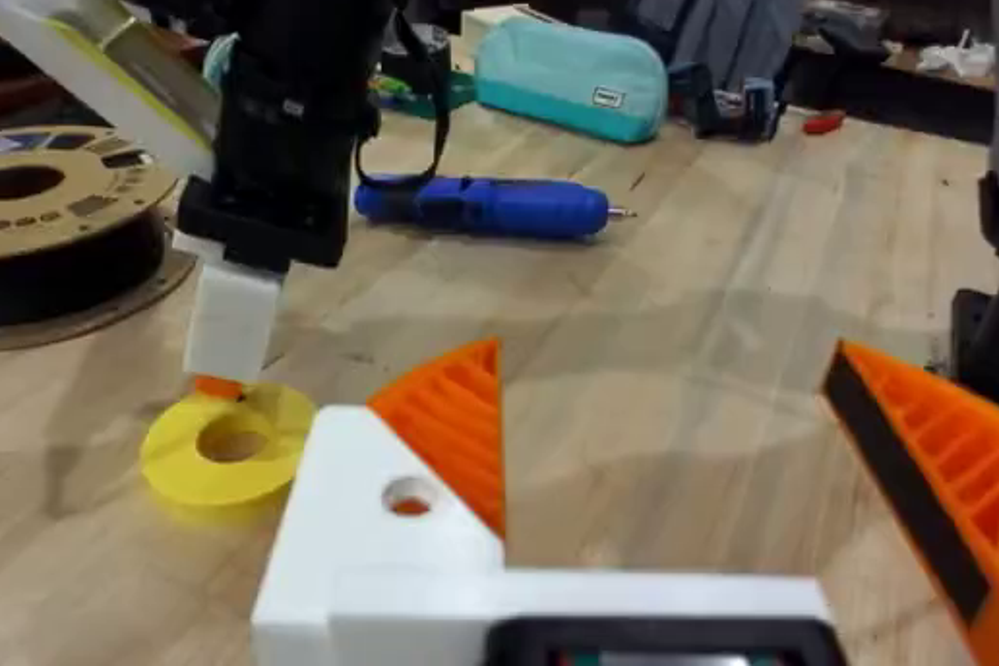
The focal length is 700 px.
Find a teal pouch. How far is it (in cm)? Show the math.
Pixel: (572, 76)
Edge pixels: (479, 53), (667, 100)
Size in the image = √((667 - 479)² + (100 - 53)²) = 194 px
True size ≈ 22.4 cm
Depth = focal length · true size / size in the image = 700 · 22.4 / 194 = 80.8 cm
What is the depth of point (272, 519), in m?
0.341
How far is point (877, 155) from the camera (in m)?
0.774
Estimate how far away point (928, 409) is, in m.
0.171
